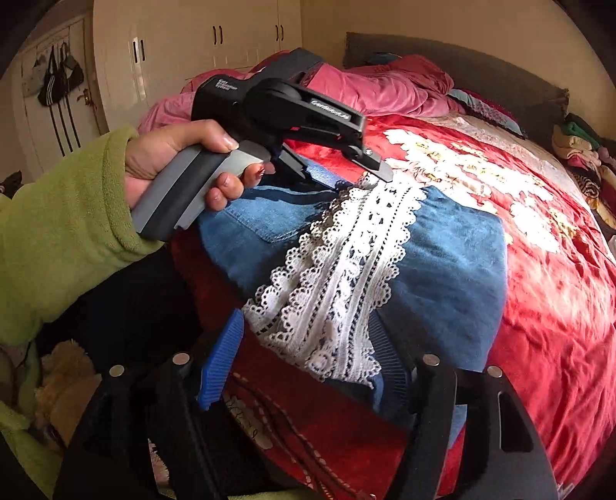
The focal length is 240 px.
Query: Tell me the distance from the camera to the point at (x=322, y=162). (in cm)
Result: 33.9 cm.
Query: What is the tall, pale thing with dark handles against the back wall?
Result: A wardrobe or set of cupboards.
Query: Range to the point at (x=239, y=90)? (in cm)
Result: 13.8 cm.
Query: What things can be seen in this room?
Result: A bed, bedding, denim, lace, cupboards, a door, hanging bags, folded clothes and a hand-held gripper.
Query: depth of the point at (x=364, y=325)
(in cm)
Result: 14.1 cm.
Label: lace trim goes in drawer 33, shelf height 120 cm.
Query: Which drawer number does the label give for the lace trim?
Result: The label says the lace trim goes in drawer 33.
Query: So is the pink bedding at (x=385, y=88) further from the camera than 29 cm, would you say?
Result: Yes.
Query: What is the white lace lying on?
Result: The white lace is lying on blue denim fabric.
